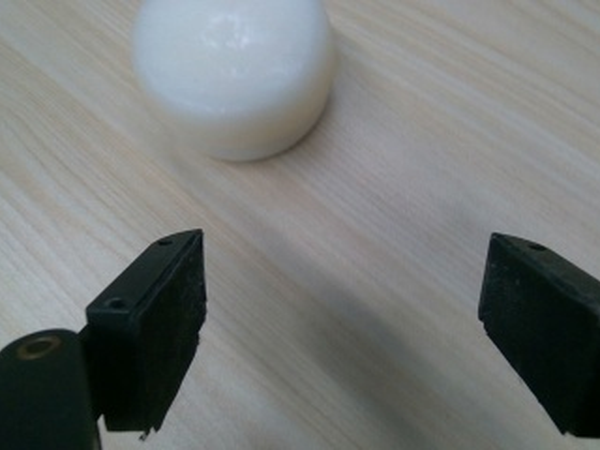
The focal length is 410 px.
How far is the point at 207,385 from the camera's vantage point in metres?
0.134

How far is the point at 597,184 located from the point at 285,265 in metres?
0.114

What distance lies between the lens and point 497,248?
0.089 m

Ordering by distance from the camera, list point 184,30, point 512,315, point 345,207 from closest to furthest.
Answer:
point 512,315 → point 184,30 → point 345,207

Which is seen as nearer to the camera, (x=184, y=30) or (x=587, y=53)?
(x=184, y=30)

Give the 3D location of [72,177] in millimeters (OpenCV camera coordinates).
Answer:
(-86, -18, 154)

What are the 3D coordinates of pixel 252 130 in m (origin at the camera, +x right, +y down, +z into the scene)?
(-0.015, -0.029, 0.124)

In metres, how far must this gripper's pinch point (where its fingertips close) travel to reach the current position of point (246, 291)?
0.043

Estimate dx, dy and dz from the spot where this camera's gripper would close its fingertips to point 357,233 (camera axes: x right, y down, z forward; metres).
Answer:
(0.010, -0.003, 0.031)

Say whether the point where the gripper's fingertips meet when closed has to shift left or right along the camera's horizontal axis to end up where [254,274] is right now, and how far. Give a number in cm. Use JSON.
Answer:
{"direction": "left", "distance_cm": 2.6}

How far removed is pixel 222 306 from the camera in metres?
0.139

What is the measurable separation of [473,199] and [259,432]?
0.107m

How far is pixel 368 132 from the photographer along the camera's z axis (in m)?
0.152

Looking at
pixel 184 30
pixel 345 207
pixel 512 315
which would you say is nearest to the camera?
pixel 512 315

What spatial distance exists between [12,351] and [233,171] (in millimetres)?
99

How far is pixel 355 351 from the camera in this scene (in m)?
0.134

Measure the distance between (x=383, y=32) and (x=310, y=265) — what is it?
97 millimetres

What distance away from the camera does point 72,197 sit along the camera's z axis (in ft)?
0.498

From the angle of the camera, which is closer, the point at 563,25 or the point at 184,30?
the point at 184,30

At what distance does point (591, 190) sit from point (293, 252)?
108mm

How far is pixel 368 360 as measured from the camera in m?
0.133

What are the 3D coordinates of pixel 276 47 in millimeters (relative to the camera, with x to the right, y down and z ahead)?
(-7, -53, 121)

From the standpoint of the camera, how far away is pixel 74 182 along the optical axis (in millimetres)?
153

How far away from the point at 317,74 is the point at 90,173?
93mm

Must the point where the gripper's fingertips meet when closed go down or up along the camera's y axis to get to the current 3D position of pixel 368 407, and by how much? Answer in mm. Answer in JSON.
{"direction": "down", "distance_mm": 52}

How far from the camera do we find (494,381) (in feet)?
0.425
